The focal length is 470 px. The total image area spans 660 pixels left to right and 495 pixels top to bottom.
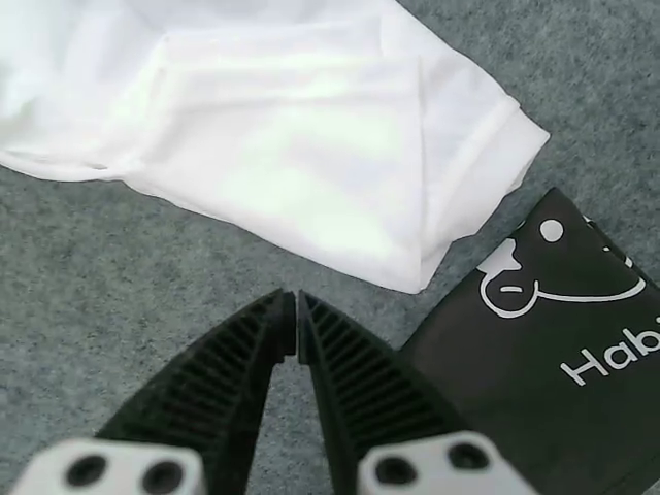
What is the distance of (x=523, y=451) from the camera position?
0.852 ft

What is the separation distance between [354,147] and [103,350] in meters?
0.163

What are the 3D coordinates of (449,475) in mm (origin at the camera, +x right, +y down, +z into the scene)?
(19, 36, 72)

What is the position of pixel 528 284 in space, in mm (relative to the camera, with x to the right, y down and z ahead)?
(98, 20, 226)

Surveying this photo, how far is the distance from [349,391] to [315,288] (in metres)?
0.145

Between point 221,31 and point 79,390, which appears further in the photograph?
point 79,390

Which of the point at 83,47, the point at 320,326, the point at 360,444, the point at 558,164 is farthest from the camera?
the point at 558,164

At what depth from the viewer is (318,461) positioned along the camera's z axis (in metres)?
0.274

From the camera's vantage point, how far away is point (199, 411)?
8.8cm

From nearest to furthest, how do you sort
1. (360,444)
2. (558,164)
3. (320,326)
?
(360,444) → (320,326) → (558,164)

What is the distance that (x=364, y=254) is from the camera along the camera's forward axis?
22.1 centimetres

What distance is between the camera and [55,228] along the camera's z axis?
0.221 metres

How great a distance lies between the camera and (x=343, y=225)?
0.722 feet

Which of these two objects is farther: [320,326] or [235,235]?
[235,235]

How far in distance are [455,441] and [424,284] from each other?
15.3 centimetres

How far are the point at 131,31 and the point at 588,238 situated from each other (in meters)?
0.223

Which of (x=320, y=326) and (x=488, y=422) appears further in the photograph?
(x=488, y=422)

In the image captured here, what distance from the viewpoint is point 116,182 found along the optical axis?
21.7cm

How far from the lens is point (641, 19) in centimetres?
21.2

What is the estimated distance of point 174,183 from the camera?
21.6 cm

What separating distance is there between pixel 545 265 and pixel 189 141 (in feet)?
0.577

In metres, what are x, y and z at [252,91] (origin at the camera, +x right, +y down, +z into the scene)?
(-0.032, -0.067, 0.209)

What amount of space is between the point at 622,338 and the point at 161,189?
23.8 centimetres
